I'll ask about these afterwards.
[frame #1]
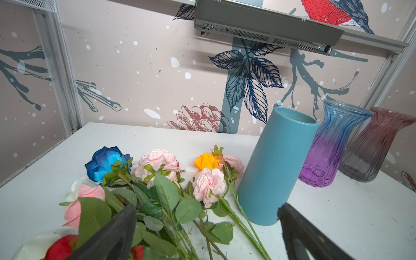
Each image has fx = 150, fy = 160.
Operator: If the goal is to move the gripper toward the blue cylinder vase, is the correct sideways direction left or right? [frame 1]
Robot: right
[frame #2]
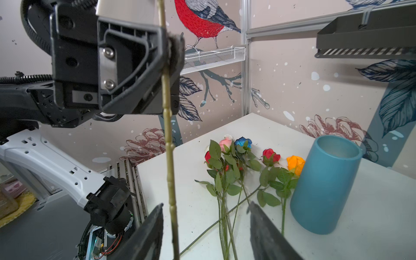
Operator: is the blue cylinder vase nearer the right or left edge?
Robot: right
